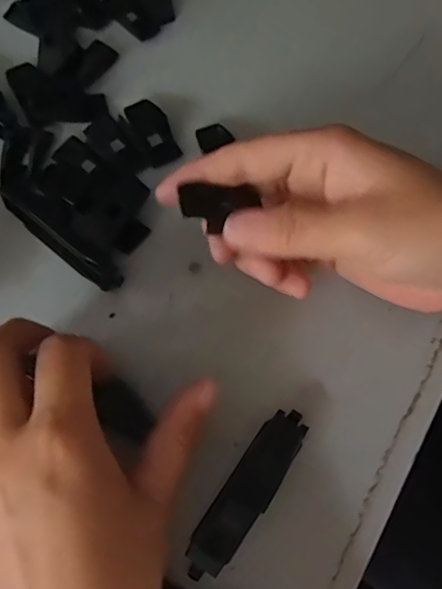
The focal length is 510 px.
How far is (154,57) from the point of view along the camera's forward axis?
31.1 centimetres

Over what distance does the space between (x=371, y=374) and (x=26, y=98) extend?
0.785 feet

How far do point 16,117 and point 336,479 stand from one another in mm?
254

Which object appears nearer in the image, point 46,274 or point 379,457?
point 379,457

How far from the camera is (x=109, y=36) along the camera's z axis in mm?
317

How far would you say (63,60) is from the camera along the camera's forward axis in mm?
306

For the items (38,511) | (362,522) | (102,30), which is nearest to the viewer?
(38,511)

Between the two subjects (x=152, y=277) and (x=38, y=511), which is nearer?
(x=38, y=511)

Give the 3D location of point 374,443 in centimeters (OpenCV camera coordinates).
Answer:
(7.1, 6.9, 23.3)

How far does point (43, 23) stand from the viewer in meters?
0.314

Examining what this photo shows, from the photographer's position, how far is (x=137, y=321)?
252mm

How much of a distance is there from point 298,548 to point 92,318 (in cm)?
14.4

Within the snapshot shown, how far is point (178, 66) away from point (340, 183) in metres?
0.153

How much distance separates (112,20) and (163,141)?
0.303 ft

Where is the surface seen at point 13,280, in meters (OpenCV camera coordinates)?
(-0.105, -0.007, 0.256)

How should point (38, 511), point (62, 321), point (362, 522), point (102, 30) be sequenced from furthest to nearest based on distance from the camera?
1. point (102, 30)
2. point (62, 321)
3. point (362, 522)
4. point (38, 511)

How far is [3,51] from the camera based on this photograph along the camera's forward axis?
31.0 cm

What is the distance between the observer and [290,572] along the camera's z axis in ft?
0.698

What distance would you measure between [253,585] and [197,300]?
13.4 centimetres

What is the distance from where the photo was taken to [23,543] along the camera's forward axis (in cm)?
15.9

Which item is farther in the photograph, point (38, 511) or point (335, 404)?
point (335, 404)

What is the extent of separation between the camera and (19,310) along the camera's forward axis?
248 mm

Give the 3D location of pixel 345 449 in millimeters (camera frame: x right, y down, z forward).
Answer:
(57, 72, 232)
